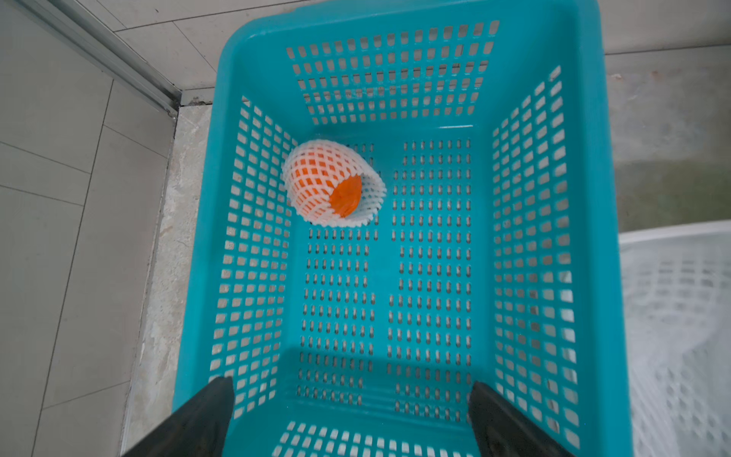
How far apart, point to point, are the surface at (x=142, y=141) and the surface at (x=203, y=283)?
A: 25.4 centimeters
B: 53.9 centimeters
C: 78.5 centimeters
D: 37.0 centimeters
A
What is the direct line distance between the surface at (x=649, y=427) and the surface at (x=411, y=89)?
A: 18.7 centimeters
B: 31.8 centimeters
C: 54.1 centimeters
B
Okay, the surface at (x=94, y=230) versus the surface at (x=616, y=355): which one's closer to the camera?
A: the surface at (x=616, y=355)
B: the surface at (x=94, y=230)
A
